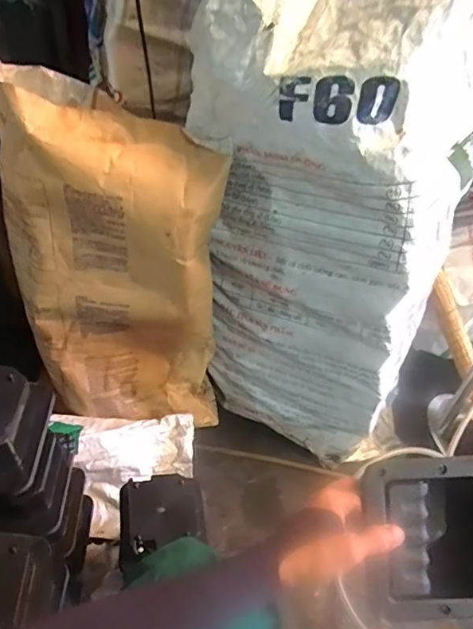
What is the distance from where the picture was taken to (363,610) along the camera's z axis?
2.652ft

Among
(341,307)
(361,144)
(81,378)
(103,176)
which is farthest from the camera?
(81,378)

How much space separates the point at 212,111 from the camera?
0.706m

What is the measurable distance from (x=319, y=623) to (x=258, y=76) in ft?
2.748

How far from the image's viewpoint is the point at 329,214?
712 mm

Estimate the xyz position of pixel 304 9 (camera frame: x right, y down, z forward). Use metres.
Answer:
(0.075, -0.349, 0.639)

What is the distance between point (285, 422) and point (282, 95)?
0.634 metres

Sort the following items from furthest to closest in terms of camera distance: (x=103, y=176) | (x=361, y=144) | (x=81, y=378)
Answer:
(x=81, y=378) > (x=103, y=176) > (x=361, y=144)

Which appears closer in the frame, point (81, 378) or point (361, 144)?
point (361, 144)

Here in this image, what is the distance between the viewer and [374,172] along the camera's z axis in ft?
2.076

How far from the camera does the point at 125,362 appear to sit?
0.938 meters

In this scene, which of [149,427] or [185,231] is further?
[149,427]

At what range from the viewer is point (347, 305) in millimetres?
781

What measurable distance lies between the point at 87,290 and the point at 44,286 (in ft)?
0.241

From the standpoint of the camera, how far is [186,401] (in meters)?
0.986

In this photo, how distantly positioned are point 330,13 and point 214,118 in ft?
0.576

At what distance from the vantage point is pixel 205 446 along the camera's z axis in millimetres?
1028

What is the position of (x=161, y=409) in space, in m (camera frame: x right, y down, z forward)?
(-0.156, 0.197, 0.969)

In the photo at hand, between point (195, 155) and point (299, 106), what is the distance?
16.3 cm

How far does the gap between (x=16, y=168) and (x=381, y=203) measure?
51.0 cm

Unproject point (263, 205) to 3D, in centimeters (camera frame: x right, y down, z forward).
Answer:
(3.6, -15.6, 76.5)

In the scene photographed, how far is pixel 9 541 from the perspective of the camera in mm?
519
